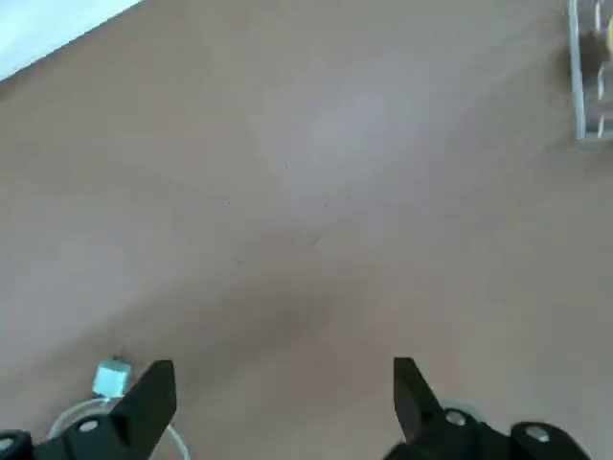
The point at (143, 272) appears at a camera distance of 56.5 cm.
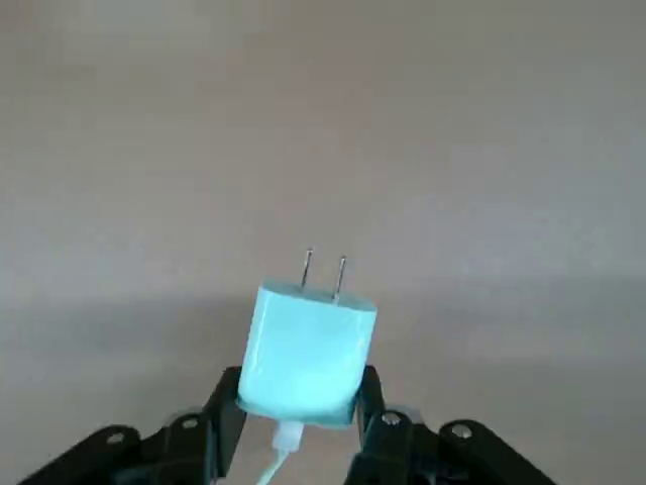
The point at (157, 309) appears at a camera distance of 24.3 cm.
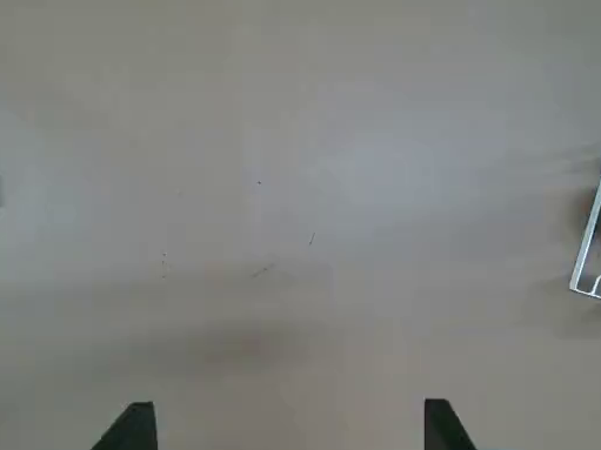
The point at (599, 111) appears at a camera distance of 57.5 cm.
